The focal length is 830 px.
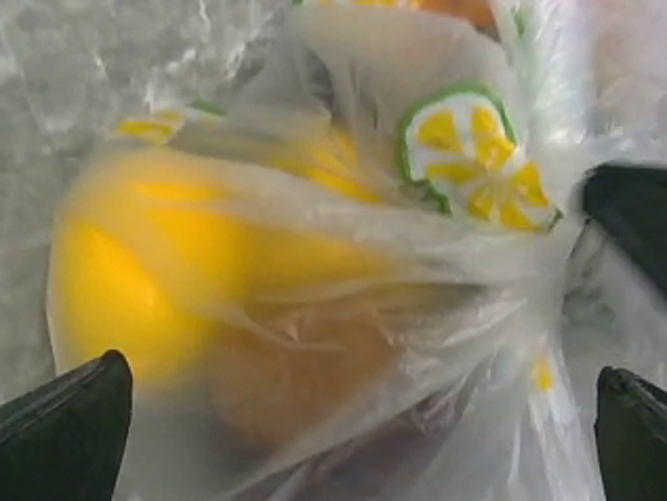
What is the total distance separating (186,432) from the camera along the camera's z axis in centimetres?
26.6

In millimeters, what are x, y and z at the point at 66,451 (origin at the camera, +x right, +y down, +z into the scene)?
(-39, 30, 122)

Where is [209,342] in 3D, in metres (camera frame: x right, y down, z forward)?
(-0.038, 0.029, 0.260)

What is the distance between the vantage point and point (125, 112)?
13.66 inches

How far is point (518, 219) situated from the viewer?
0.767 ft

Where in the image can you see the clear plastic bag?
(438, 278)

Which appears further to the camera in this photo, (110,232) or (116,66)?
(116,66)

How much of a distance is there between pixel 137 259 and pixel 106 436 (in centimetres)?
13.3

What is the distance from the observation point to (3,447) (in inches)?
4.08

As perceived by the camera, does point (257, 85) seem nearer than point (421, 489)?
No

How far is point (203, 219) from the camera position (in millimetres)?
261

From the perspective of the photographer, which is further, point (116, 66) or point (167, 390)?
point (116, 66)

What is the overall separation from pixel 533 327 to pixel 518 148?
52 mm

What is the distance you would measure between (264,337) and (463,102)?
92 mm

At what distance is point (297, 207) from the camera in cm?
25.1

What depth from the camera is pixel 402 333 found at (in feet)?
0.781

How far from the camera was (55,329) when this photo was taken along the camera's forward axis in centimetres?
29.8

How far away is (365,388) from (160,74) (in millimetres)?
184
